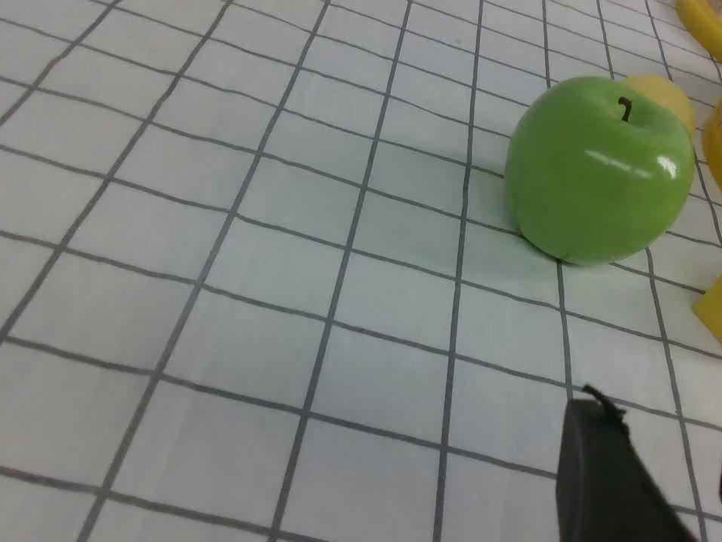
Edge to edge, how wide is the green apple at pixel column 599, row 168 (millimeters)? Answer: 76 mm
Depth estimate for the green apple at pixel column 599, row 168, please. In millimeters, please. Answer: 266 mm
